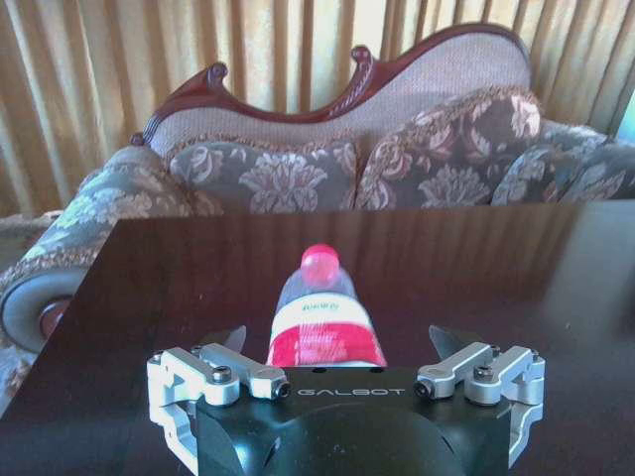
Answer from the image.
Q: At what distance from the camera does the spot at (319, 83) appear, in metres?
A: 2.077 metres
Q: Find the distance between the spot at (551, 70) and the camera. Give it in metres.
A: 2.316 metres
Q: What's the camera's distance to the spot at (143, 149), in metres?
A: 1.471 metres
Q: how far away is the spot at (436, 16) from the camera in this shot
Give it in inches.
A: 82.0 inches
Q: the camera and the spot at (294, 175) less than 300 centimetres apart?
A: Yes
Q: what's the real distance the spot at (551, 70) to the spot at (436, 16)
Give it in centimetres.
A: 81.4 centimetres
